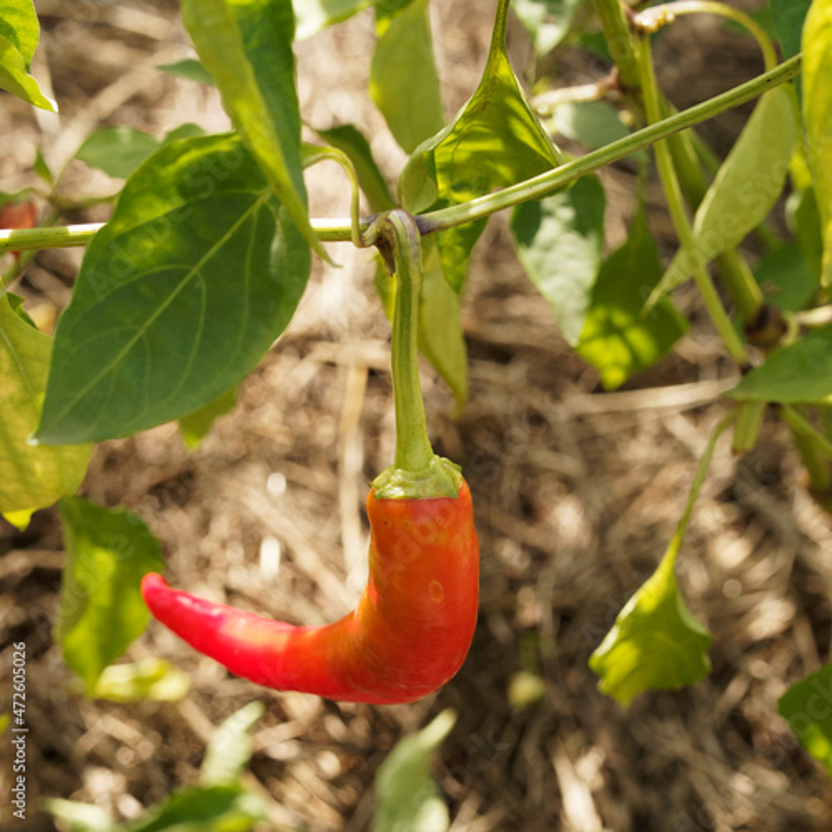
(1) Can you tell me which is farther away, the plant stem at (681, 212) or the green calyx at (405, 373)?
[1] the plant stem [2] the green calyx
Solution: [1] the plant stem
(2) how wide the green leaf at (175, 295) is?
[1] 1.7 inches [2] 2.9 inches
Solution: [1] 1.7 inches
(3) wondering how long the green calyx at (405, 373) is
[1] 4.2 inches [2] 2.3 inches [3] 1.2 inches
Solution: [2] 2.3 inches
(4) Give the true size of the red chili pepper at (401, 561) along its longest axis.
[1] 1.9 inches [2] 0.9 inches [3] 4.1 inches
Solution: [3] 4.1 inches
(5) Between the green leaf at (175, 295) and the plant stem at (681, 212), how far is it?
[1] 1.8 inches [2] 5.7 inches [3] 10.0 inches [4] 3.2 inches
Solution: [2] 5.7 inches
